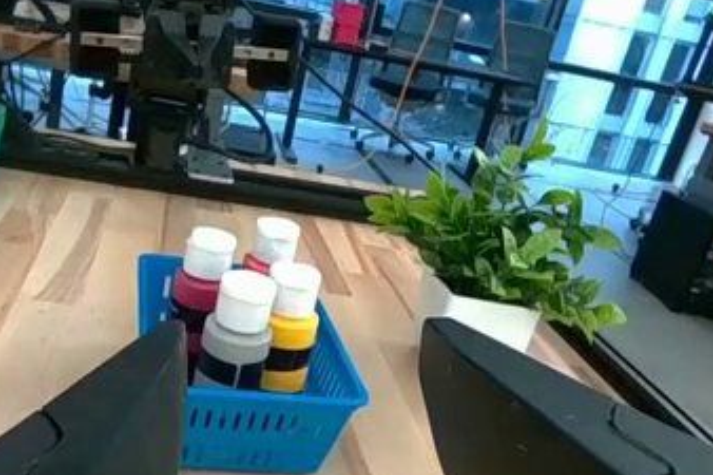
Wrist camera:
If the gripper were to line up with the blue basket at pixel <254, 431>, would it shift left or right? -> The answer is left.
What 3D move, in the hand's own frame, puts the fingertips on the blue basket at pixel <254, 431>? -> Move the gripper 1.2 centimetres to the left, 14.9 centimetres down and 18.8 centimetres forward.
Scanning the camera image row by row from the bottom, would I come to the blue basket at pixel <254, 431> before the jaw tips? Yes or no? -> Yes.
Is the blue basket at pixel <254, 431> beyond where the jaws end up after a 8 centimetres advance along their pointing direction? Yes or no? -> Yes
